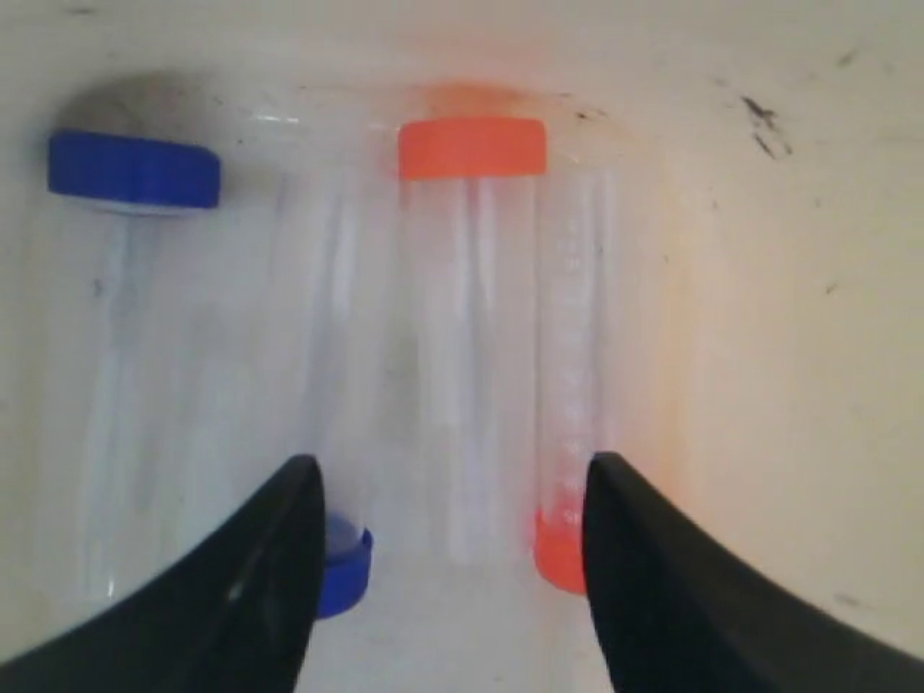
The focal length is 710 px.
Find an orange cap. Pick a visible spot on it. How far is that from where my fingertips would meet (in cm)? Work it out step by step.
Where the fingertips would meet: at (456, 506), depth: about 12.0 cm
Orange cap: at (559, 555), depth: about 18.6 cm
Forward = object depth - fingertip depth = 18.6 - 12.0 = 6.6 cm
Right of the fingertips: about 2.6 cm
Down from the fingertips: about 3.0 cm
Total distance = sqrt(forward^2 + right^2 + down^2) = sqrt(6.6^2 + 2.6^2 + 3.0^2) = 7.7 cm
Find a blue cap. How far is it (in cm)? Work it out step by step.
Pixel: (91, 165)
Opposite edges: (130, 204), (138, 138)
Span in the image = sqrt((138 - 130)^2 + (204 - 138)^2) = 66 px
Physical span: about 1.3 cm
Depth = focal length * physical span / span in the image = 710 * 1.3 / 66 = 14.0 cm
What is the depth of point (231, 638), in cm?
7.3
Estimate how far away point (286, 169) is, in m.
0.168
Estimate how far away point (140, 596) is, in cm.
7.6
